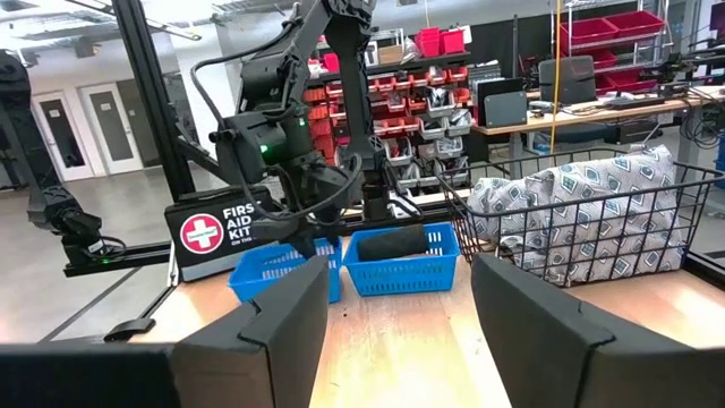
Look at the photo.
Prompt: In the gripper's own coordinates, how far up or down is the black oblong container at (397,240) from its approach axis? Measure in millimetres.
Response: 186 mm down.

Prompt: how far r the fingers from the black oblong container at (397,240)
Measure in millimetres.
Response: About 445 mm.

